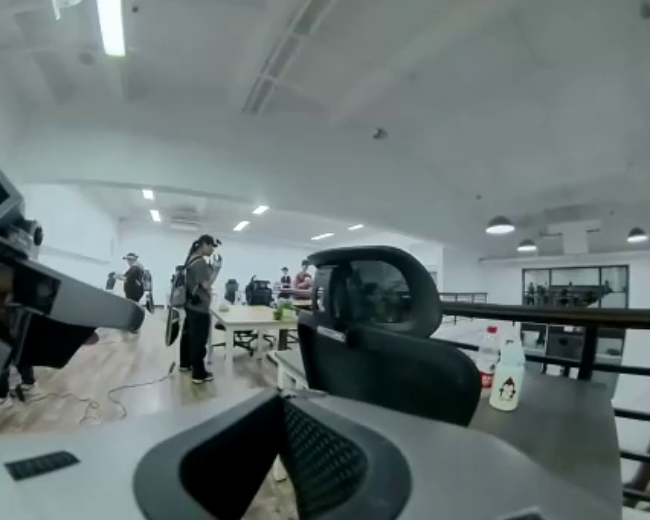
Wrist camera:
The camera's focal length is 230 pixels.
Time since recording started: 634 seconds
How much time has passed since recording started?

634 seconds have passed since recording started.

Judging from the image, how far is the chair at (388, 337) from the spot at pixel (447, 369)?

0.3 ft

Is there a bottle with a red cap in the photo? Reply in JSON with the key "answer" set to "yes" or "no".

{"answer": "yes"}

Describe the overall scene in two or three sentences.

This is a bright, open indoor space with white walls, a white ceiling and a light wood-look floor. A dark office chair stands in the foreground near a black railing, with bottles on a surface beside it. Further back, several people are standing around, and there are light-coloured tables.

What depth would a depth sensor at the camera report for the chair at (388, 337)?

1.2 ft

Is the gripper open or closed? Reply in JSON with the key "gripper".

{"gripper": "open"}

